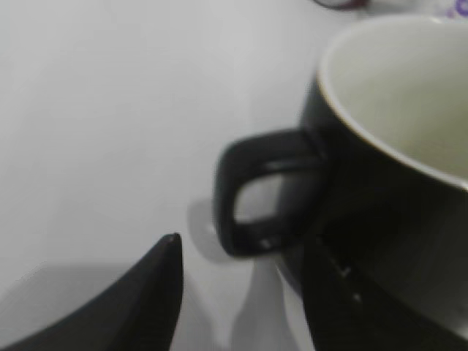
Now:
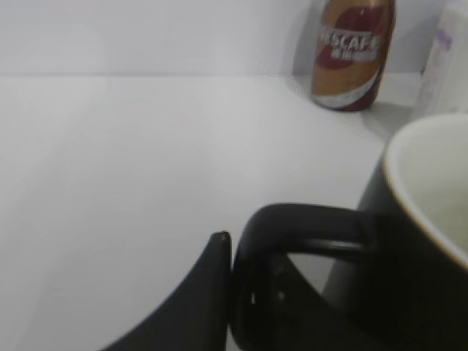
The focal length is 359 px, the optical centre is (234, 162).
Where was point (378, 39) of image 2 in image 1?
out of view
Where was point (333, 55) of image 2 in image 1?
out of view
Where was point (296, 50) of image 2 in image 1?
out of view
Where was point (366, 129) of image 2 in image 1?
[358, 20]
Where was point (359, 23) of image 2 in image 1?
out of view
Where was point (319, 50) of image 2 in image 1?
out of view
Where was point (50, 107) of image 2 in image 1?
out of view
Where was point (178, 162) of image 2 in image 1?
[182, 48]
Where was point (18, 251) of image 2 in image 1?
[54, 117]
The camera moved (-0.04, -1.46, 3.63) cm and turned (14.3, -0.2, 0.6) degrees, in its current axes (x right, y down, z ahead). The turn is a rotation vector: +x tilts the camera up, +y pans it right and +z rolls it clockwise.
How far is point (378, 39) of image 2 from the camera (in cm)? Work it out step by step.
In image 1: out of view, so can't triangulate
Estimated depth ≈ 26.3 cm
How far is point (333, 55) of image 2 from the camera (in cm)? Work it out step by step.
In image 1: out of view, so can't triangulate
Estimated depth ≈ 27.5 cm
